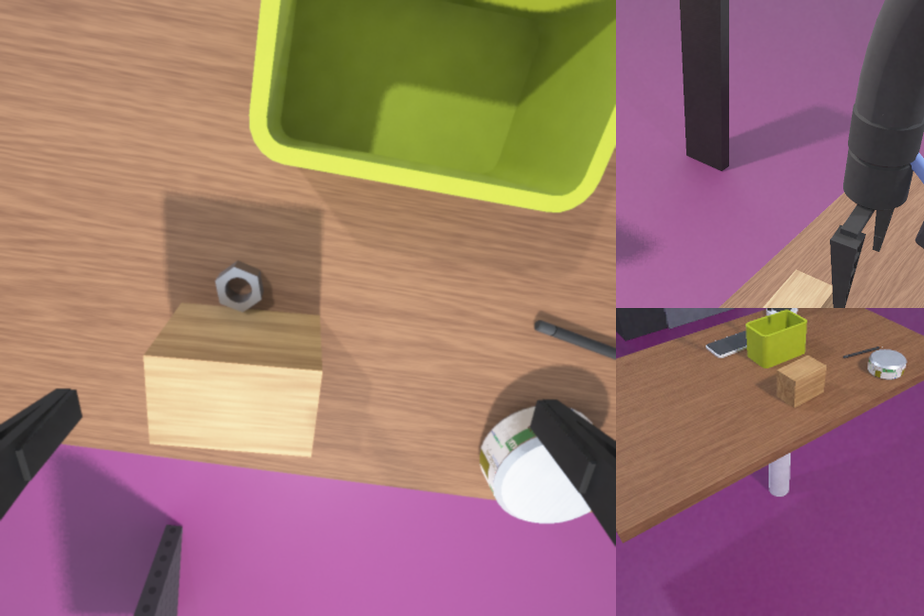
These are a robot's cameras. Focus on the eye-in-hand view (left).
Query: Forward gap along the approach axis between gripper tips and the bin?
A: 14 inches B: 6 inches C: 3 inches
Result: B
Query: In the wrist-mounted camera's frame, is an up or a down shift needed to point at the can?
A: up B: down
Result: B
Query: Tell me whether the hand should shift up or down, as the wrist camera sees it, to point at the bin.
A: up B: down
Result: A
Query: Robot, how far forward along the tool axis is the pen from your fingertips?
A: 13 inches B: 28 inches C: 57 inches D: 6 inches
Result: D
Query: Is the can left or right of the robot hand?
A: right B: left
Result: A
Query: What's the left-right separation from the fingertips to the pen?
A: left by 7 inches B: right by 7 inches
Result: B
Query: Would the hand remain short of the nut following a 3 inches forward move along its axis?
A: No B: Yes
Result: B
